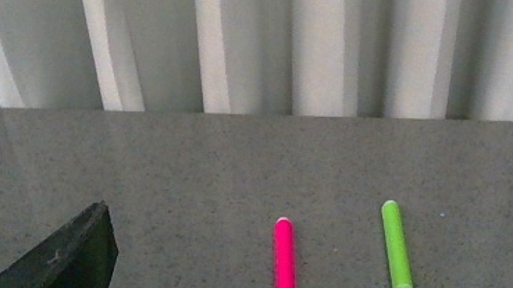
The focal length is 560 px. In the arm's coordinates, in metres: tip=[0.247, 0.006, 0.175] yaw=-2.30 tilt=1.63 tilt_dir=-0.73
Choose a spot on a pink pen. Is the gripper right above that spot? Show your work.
Pink pen: at (284, 258)
Going straight down, the gripper lands: below the image
Gap right in the image ≈ -0.018 m
Gap up in the image ≈ 0.254 m
Image right, in the arm's axes = (cos(yaw), sin(yaw)) = (cos(-2.30), sin(-2.30)) = (-0.666, -0.746)
Image up, in the arm's axes = (-sin(yaw), cos(yaw)) = (0.746, -0.666)
Move = gap right * image right + gap up * image up = -0.018 * (-0.666, -0.746) + 0.254 * (0.746, -0.666) = (0.201, -0.156) m
New position = tip + move = (0.247, 0.006) + (0.201, -0.156) = (0.448, -0.150) m
Length of the move = sqrt(0.201^2 + (-0.156)^2) = 0.254 m
Lined up (within 0.02 m)? 0.254 >= 0.02, so no
